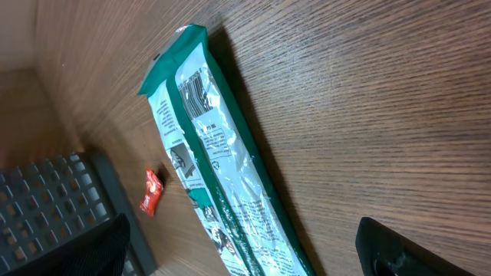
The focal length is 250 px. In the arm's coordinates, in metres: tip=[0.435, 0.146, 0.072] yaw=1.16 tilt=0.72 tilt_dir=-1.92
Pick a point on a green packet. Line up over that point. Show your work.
Green packet: pixel (210, 146)
Spot straight below the gripper: (333, 150)
Offset right in the image ≈ -0.093 m
Offset up in the image ≈ -0.026 m
Image right, in the arm's axes = (cos(yaw), sin(yaw)) = (cos(1.16), sin(1.16)) = (0.399, 0.917)
Image up, in the arm's axes = (-sin(yaw), cos(yaw)) = (-0.917, 0.399)
Move = offset right · image right + offset up · image up = -0.093 · (0.399, 0.917) + (-0.026) · (-0.917, 0.399) = (-0.013, -0.096) m
New position = tip + move = (0.435, 0.146) + (-0.013, -0.096) = (0.422, 0.050) m
Distance to move = √((-0.013)² + (-0.096)²) = 0.097 m
Already lined up (within 0.02 m)? 0.097 ≥ 0.02, so no
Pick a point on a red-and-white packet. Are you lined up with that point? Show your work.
Red-and-white packet: pixel (149, 202)
Spot straight below the gripper: (333, 150)
Offset right in the image ≈ -0.261 m
Offset up in the image ≈ -0.193 m
Image right, in the arm's axes = (cos(yaw), sin(yaw)) = (cos(1.16), sin(1.16)) = (0.399, 0.917)
Image up, in the arm's axes = (-sin(yaw), cos(yaw)) = (-0.917, 0.399)
Move = offset right · image right + offset up · image up = -0.261 · (0.399, 0.917) + (-0.193) · (-0.917, 0.399) = (0.073, -0.316) m
New position = tip + move = (0.435, 0.146) + (0.073, -0.316) = (0.508, -0.170) m
Distance to move = √(0.073² + (-0.316)²) = 0.324 m
Lined up (within 0.02 m)? 0.324 ≥ 0.02, so no
